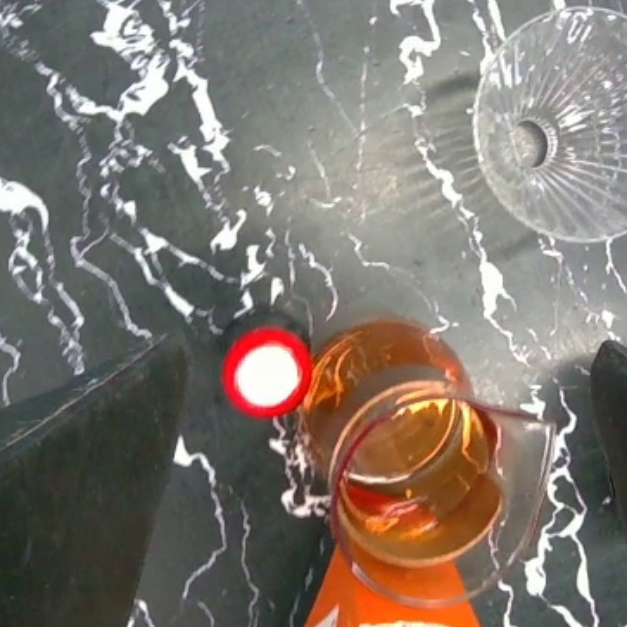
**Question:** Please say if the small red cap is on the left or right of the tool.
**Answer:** Easy: left.

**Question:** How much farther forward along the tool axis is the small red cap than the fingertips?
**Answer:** 6.0 cm ahead.

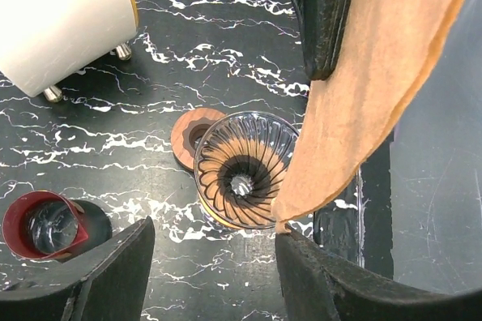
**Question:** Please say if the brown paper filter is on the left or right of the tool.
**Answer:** Easy: right.

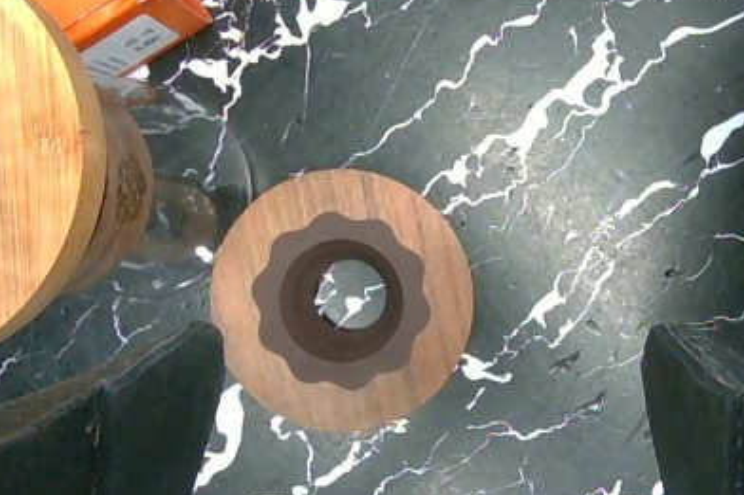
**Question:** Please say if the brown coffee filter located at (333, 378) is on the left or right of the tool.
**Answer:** Easy: left.

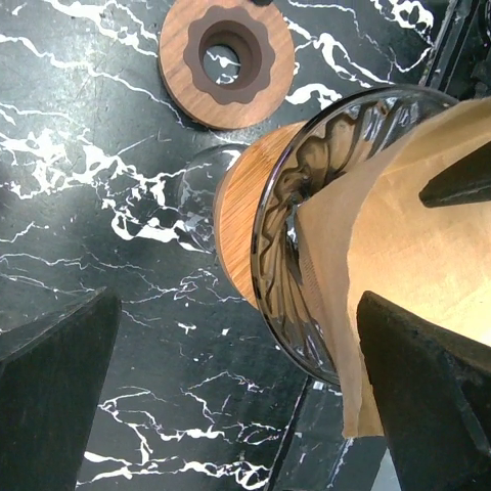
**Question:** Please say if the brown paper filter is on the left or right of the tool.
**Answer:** Easy: right.

